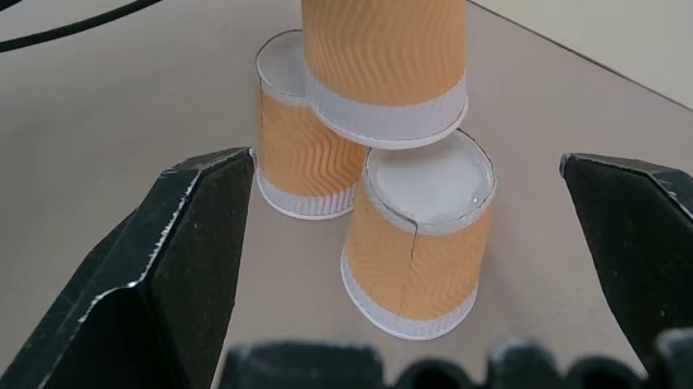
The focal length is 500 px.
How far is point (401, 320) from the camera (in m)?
0.232
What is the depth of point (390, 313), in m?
0.233
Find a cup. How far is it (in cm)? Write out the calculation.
Pixel: (411, 258)
Opposite edges: (352, 218), (484, 245)
Size in pixels = √((484 − 352)² + (245 − 218)²) = 135 px
Actual size ≈ 5.8 cm
Depth = focal length × actual size / size in pixels = 500 × 5.8 / 135 = 21.5 cm
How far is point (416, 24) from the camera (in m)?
0.168
